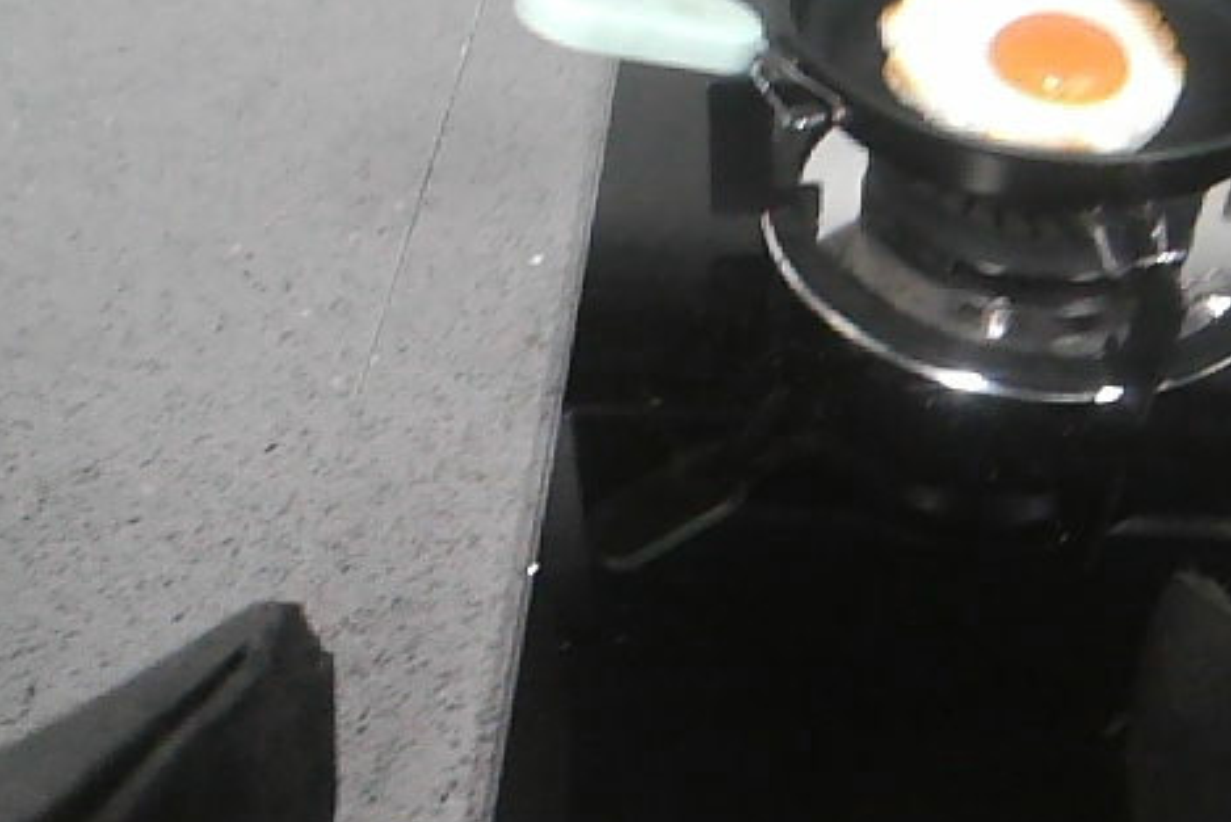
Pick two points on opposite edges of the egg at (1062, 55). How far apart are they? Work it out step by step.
Physical size ~ 9.2 cm
Edges: (880, 18), (1183, 81)
Size in the image = sqrt((1183 - 880)**2 + (81 - 18)**2) = 309 px
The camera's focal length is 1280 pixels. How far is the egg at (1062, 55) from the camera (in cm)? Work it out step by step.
Distance = focal length * physical size / size in the image = 1280 * 9.2 / 309 = 38.1 cm
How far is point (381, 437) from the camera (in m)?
0.376
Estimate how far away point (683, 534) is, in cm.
35.1
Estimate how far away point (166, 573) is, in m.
0.342
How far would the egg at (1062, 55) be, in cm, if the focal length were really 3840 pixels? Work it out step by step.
Distance = focal length * physical size / size in the image = 3840 * 9.2 / 309 = 114.3 cm
